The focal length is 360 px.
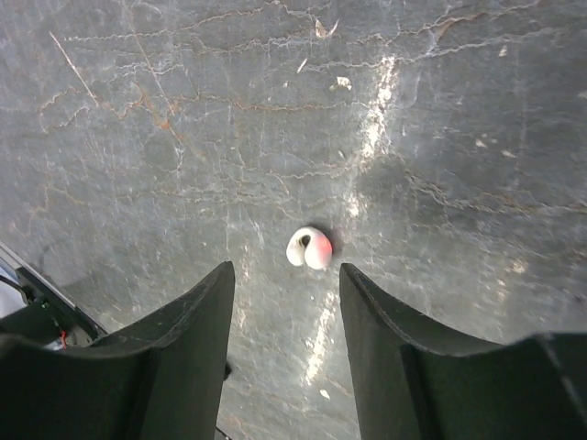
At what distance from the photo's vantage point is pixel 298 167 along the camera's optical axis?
0.193 metres

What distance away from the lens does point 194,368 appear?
0.084 metres

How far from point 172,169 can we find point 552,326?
0.770 feet

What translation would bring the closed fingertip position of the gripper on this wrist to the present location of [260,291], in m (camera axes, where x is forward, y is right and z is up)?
(0.099, -0.020, -0.028)

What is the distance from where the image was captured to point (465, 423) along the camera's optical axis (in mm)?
49

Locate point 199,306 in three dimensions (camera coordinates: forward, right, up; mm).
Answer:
(97, -25, -23)

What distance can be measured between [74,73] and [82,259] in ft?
0.699

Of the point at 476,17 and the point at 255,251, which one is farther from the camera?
the point at 255,251

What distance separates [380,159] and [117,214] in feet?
0.822

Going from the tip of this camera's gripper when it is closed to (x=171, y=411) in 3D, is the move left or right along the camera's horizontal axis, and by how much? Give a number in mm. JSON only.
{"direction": "left", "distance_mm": 21}

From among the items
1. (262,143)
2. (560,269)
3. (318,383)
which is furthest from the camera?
(318,383)

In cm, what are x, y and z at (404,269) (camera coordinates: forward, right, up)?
(18.0, 5.6, -2.4)

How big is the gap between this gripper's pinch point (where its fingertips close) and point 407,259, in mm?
65

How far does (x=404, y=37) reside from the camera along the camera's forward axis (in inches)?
5.59

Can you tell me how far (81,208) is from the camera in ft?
1.176

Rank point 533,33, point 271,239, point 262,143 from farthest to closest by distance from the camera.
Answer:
point 271,239 → point 262,143 → point 533,33

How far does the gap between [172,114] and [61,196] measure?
0.221m

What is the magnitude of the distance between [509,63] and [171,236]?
0.246m

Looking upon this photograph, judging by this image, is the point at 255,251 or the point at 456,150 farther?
the point at 255,251

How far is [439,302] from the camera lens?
0.175 meters

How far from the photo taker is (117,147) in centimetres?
28.3

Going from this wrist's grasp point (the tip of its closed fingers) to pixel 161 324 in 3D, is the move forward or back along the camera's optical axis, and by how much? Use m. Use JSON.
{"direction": "back", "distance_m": 0.065}

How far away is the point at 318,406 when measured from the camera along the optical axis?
0.259 meters

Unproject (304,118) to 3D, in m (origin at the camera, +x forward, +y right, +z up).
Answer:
(0.181, 0.006, 0.051)

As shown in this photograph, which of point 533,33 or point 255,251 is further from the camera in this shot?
point 255,251

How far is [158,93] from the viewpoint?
9.23 inches

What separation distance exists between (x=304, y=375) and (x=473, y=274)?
14.6 centimetres
